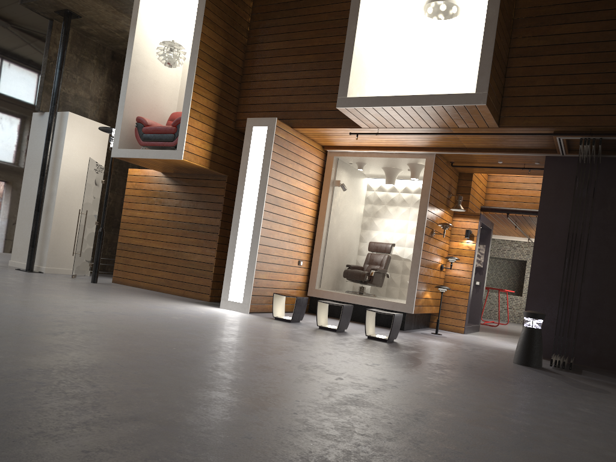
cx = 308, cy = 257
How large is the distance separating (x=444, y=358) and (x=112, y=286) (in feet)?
20.2

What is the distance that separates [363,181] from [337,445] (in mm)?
8800

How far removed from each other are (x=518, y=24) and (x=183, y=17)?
19.7 ft

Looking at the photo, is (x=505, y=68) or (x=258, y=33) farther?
(x=258, y=33)

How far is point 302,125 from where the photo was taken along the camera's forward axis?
28.4ft

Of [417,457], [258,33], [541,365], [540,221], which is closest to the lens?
[417,457]

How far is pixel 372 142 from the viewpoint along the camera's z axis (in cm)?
895

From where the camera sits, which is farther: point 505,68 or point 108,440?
point 505,68

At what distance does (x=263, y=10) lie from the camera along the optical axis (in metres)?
9.22

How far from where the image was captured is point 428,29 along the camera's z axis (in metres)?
8.58

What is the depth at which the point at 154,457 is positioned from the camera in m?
2.15

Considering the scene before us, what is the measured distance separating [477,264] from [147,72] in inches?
295

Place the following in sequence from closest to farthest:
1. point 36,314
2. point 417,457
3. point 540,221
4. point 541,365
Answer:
point 417,457 → point 36,314 → point 541,365 → point 540,221

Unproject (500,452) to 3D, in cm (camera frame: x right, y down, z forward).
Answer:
(104, 106, 289)

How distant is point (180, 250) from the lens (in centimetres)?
967

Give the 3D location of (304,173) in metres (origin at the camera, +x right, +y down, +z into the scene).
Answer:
(-0.07, -1.46, 9.24)

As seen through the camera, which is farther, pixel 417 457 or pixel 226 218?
pixel 226 218

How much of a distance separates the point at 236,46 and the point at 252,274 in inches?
156

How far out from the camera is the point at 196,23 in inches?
329

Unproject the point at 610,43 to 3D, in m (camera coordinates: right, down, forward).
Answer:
(3.75, -2.66, 6.61)

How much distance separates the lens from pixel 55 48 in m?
10.9

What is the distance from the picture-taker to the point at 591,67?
668 cm

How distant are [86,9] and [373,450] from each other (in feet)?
34.1
